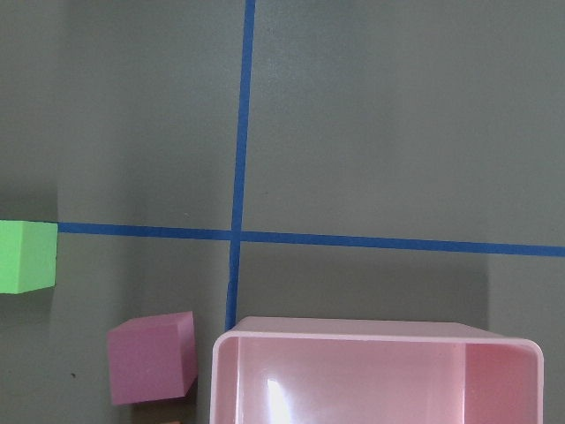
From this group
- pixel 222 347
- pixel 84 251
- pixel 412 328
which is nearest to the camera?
pixel 222 347

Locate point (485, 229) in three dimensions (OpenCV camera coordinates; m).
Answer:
(0.208, 0.019, 0.418)

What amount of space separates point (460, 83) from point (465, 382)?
30.5 cm

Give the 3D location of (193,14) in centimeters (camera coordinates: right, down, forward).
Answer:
(-9.1, -20.2, 41.9)

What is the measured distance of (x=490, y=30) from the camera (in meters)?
0.428

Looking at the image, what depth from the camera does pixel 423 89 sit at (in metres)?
0.422

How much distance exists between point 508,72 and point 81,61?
1.447 feet

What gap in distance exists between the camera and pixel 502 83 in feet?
1.397

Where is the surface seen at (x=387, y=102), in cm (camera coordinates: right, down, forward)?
(10.8, -11.2, 42.1)

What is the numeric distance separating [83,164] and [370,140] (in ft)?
0.953

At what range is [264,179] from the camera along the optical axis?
0.413m

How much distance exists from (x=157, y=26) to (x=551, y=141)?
1.396 ft

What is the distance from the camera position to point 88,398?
1.297 feet

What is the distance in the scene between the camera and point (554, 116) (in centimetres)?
42.6

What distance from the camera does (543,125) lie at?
16.73 inches

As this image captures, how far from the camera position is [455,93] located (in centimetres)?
42.3

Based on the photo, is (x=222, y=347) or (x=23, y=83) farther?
(x=23, y=83)

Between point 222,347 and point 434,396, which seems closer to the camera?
point 222,347

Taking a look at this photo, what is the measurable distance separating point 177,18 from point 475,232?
0.377 meters

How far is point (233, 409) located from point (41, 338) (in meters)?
0.200

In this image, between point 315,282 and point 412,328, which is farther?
point 315,282

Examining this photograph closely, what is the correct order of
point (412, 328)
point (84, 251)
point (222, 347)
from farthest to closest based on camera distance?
point (84, 251), point (412, 328), point (222, 347)

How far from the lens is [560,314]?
1.365ft
